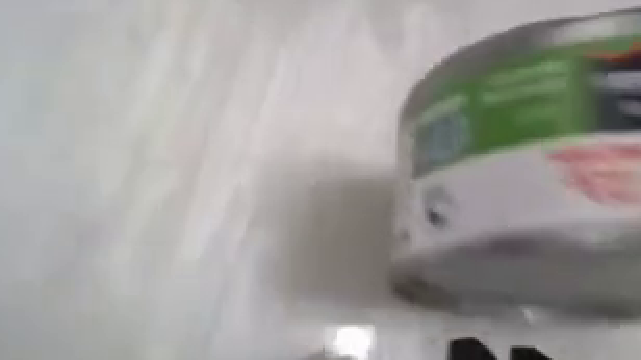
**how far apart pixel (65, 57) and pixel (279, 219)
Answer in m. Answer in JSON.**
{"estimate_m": 0.049}

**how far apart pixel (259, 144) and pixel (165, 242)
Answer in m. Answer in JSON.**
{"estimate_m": 0.027}

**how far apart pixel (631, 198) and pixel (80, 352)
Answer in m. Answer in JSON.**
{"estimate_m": 0.099}

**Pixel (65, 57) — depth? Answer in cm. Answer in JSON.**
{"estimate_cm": 14.1}

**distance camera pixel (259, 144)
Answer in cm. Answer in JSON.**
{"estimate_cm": 14.6}

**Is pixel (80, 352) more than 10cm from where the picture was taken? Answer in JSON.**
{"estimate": true}

